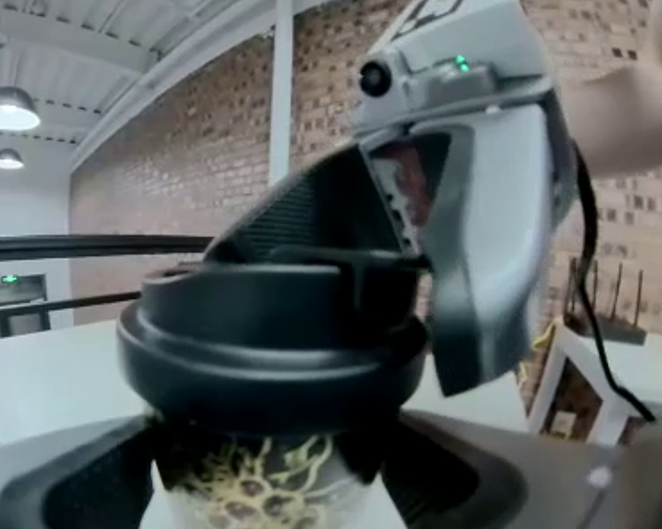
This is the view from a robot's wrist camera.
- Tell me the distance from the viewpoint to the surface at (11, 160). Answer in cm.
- approx. 184.0 cm
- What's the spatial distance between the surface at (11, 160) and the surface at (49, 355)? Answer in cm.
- approx. 418.3 cm
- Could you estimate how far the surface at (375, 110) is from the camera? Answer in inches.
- approx. 5.1 in
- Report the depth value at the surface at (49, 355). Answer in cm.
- approx. 27.9 cm
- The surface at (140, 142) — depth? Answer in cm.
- approx. 207.6 cm
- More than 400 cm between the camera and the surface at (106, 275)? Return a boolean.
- false
